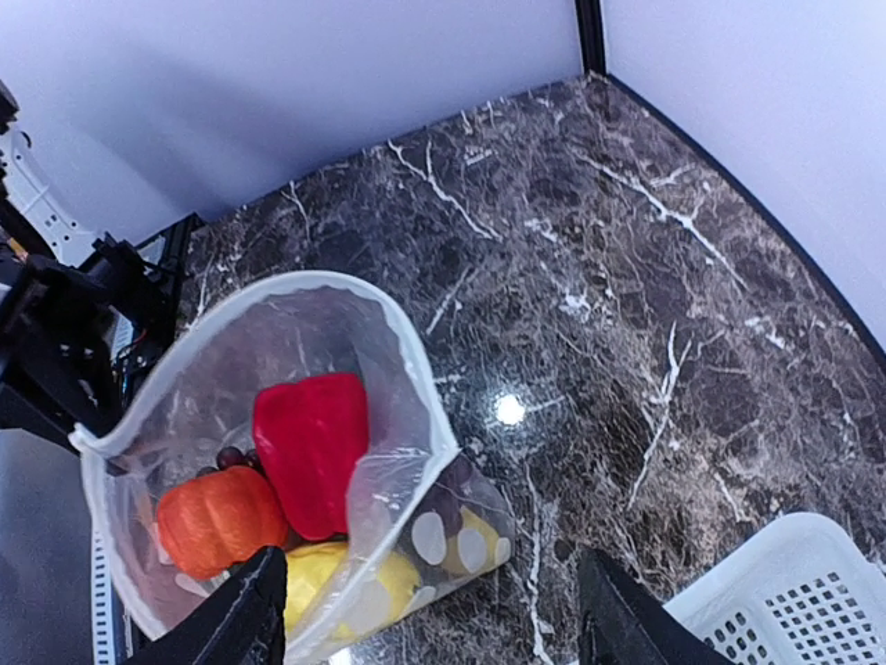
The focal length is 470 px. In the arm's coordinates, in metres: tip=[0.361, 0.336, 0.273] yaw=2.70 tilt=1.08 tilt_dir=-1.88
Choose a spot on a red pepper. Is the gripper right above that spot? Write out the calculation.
Red pepper: pixel (312, 421)
Where the gripper would land: (521, 608)
Offset right in the image ≈ -0.084 m
Offset up in the image ≈ 0.084 m
Image right, in the arm's axes = (cos(yaw), sin(yaw)) = (cos(2.70), sin(2.70)) = (-0.904, 0.427)
Image up, in the arm's axes = (-sin(yaw), cos(yaw)) = (-0.427, -0.904)
Move = offset right * image right + offset up * image up = -0.084 * (-0.904, 0.427) + 0.084 * (-0.427, -0.904) = (0.040, -0.112) m
New position = tip + move = (0.361, 0.336) + (0.040, -0.112) = (0.401, 0.224) m
Length of the move = sqrt(0.040^2 + (-0.112)^2) = 0.119 m
Lined up (within 0.02 m)? 0.119 >= 0.02, so no
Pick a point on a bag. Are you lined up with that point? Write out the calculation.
Bag: pixel (291, 326)
Where the gripper would land: (521, 608)
Offset right in the image ≈ -0.087 m
Offset up in the image ≈ 0.124 m
Image right, in the arm's axes = (cos(yaw), sin(yaw)) = (cos(2.70), sin(2.70)) = (-0.904, 0.427)
Image up, in the arm's axes = (-sin(yaw), cos(yaw)) = (-0.427, -0.904)
Move = offset right * image right + offset up * image up = -0.087 * (-0.904, 0.427) + 0.124 * (-0.427, -0.904) = (0.026, -0.149) m
New position = tip + move = (0.361, 0.336) + (0.026, -0.149) = (0.387, 0.187) m
Length of the move = sqrt(0.026^2 + (-0.149)^2) = 0.151 m
Lined up (within 0.02 m)? 0.151 >= 0.02, so no
